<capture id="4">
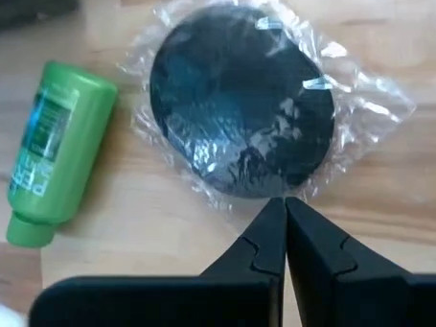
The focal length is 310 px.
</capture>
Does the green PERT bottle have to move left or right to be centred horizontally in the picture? right
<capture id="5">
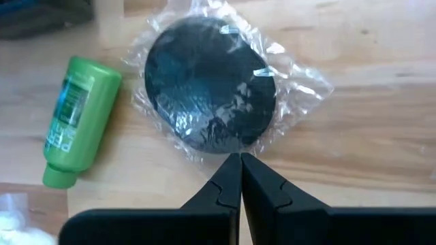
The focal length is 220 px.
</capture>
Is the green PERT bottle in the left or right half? left
